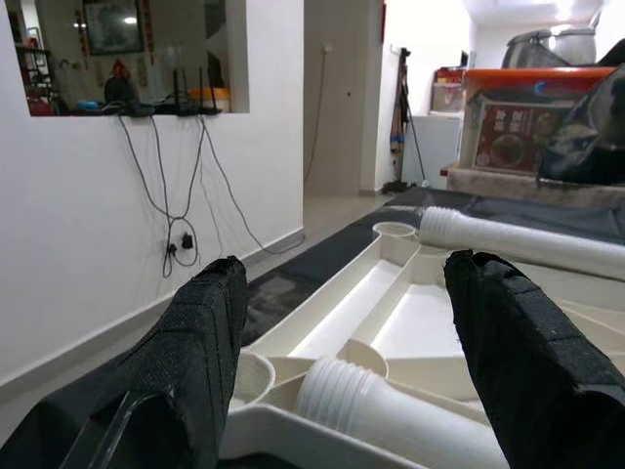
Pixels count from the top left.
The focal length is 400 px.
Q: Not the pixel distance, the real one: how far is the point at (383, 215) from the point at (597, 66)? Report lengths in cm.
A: 81.0 centimeters
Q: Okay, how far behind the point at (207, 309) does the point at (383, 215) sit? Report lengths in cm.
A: 57.8 centimeters
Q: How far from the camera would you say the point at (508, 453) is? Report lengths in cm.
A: 7.6 centimeters
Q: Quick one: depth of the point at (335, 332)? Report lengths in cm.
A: 29.8 centimeters
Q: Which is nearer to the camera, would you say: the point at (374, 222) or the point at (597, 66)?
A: The point at (374, 222)
